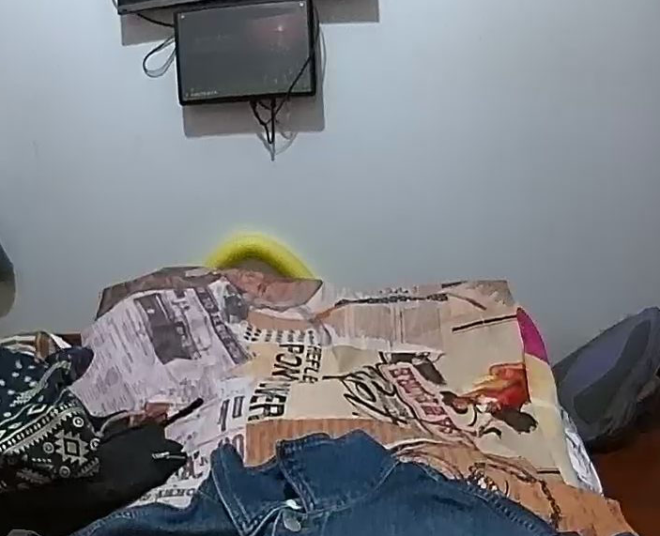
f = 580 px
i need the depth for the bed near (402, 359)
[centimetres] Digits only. 92
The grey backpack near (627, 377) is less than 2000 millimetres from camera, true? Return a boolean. true
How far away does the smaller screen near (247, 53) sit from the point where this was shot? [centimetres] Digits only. 154
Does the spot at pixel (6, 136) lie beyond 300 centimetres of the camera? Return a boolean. false
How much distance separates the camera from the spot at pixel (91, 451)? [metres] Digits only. 0.52
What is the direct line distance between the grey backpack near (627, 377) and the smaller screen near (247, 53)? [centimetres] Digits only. 139
